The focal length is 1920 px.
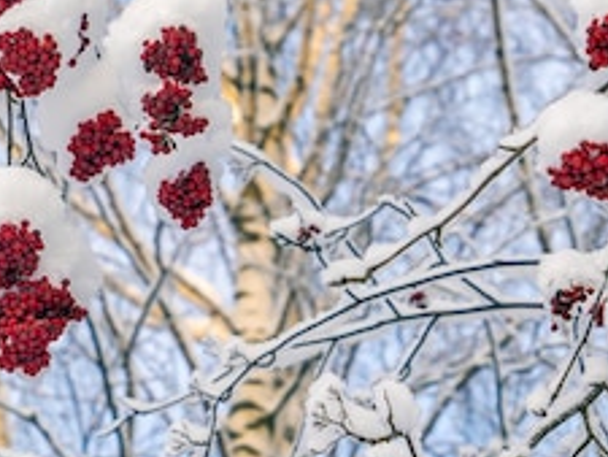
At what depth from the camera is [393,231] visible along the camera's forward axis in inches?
331

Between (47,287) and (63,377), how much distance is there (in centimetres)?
646

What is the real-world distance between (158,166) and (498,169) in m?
0.56

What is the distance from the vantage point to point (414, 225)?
283cm

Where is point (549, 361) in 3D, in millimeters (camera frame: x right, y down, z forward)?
(855, 460, 6810)

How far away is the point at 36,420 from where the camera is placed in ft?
19.3

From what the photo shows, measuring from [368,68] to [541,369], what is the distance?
4.76ft

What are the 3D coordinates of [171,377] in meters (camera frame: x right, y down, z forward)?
(-0.60, 0.67, 8.65)

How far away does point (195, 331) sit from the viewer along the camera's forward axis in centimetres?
857

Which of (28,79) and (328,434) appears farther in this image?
(328,434)

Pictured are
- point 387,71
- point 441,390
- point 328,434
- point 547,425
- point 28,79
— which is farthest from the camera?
point 387,71

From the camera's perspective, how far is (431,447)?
847 cm

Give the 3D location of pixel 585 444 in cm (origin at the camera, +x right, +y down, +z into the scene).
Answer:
(39, 30, 275)

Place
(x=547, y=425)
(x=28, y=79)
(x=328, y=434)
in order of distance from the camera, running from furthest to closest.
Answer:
1. (x=328, y=434)
2. (x=547, y=425)
3. (x=28, y=79)

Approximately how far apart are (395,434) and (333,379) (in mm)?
197

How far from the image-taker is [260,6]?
8.74 meters

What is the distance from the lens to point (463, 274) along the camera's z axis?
10.7 feet

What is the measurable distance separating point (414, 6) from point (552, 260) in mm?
6079

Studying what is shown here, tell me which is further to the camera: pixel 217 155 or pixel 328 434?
pixel 328 434

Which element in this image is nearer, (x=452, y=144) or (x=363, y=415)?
(x=363, y=415)

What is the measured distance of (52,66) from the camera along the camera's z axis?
1.91m

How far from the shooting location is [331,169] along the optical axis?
835cm

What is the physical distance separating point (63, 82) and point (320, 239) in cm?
152
